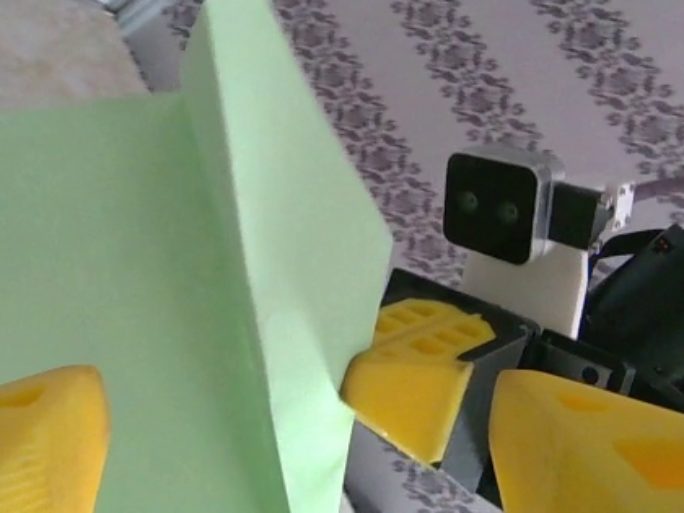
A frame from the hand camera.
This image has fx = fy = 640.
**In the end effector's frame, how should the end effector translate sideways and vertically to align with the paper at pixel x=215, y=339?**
2.4cm to the left; 5.3cm down

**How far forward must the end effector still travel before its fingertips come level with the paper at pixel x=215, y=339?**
approximately 7.4cm

